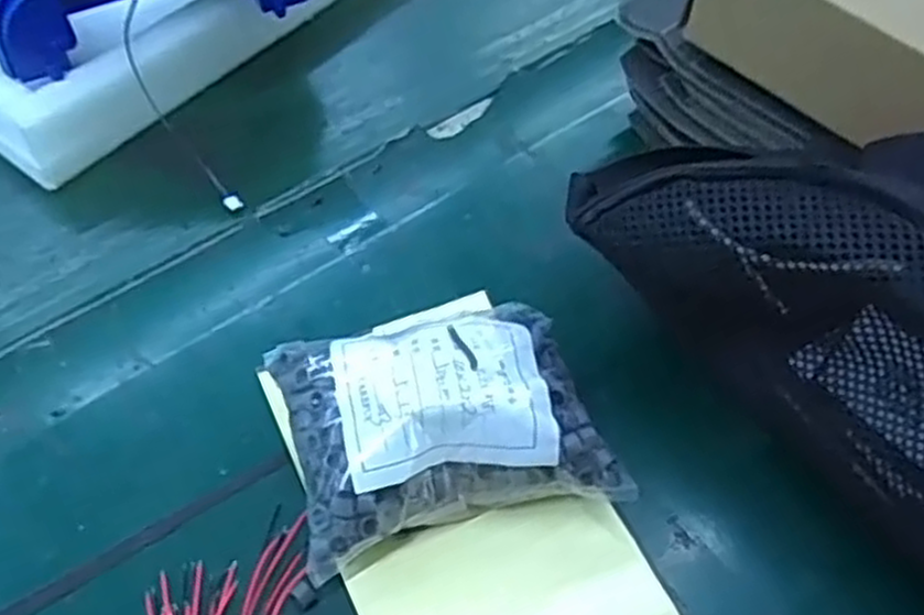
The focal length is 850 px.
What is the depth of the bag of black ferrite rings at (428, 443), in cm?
36.4
